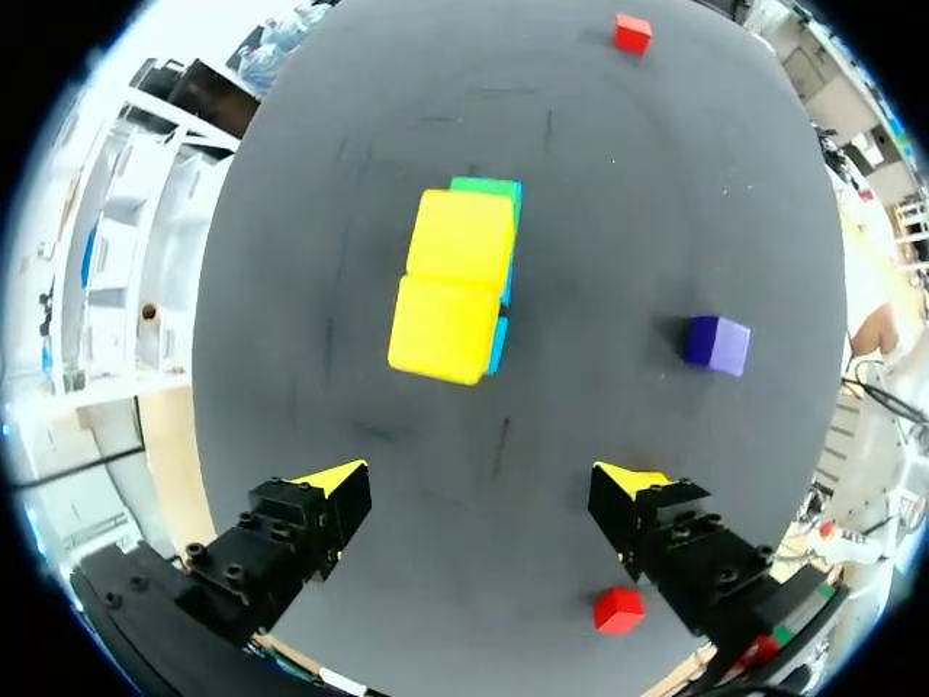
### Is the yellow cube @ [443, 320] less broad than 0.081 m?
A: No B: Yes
B

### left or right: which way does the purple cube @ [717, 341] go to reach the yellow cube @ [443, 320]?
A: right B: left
B

